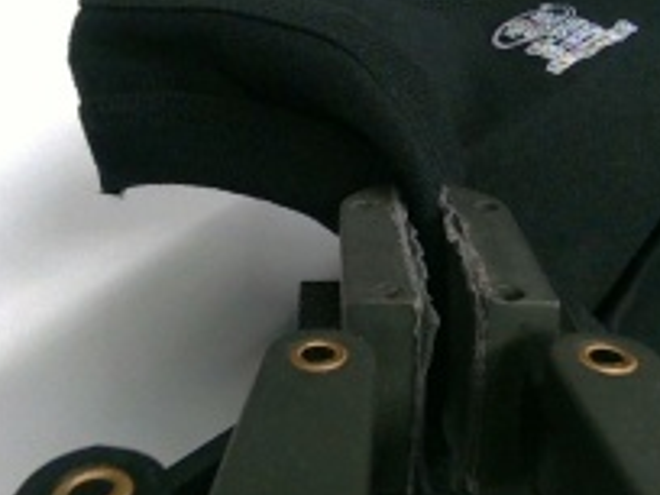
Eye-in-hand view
**Question:** How far is point (648,260) from me, looking through this camera (mm)?
**Answer:** Around 255 millimeters.

**Question:** Camera-wise, point (14,1) or point (40,457), which is closer?
**Answer:** Closer: point (40,457)

**Question:** Point (626,88) nearer to the lens than point (124,118)? (Y/N)
**Answer:** N

**Question:** Which one is deeper in the image, point (46,418) or point (499,153)?
**Answer:** Point (46,418) sits farther back.

**Question:** Work out how far point (14,1) is from point (626,88). Answer in mm.
**Answer:** Somewhere around 199 millimeters.

**Question:** How much distance lies between point (46,418) and point (499,153), point to point (mm)?
**Answer:** Somewhere around 122 millimeters.

